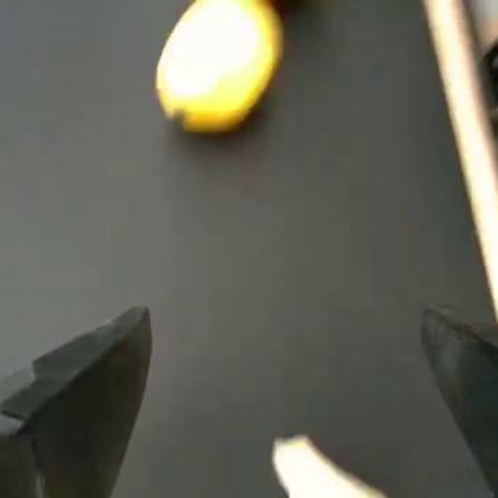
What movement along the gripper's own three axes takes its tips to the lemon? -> Left 0.020 m, up 0.074 m, forward 0.134 m
